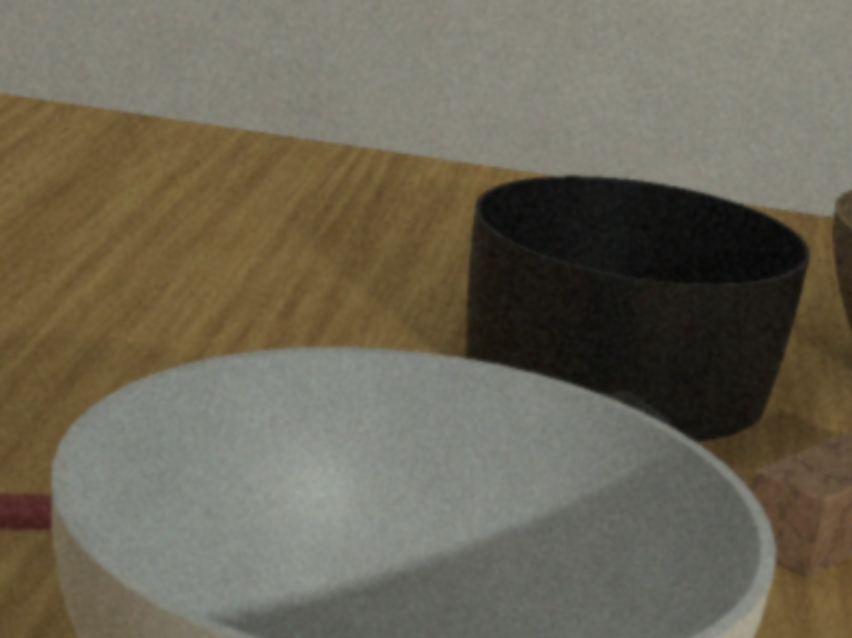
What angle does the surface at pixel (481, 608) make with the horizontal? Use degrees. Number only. 48
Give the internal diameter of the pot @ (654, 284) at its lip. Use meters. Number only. 0.10
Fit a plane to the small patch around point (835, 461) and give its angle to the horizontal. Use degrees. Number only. 0
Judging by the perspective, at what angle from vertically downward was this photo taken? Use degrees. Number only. 69
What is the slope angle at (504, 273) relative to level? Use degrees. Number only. 89
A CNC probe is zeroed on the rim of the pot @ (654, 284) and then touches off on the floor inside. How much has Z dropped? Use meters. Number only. 0.04
